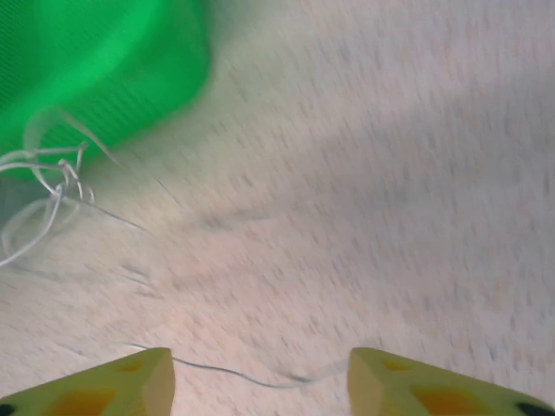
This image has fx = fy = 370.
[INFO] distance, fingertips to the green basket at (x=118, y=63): 170 millimeters
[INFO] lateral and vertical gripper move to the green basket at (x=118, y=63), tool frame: 72 millimeters left and 66 millimeters up
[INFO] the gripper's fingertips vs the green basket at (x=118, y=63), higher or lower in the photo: lower
